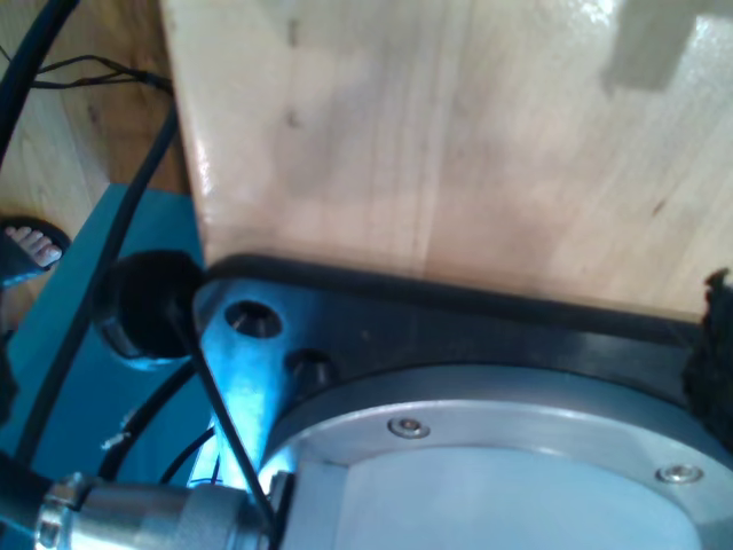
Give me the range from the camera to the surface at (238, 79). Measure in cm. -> around 10.8cm
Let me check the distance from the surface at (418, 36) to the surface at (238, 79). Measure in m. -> around 0.029m
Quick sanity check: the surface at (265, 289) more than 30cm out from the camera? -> no
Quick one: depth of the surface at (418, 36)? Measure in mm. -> around 98mm
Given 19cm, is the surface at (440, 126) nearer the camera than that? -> yes
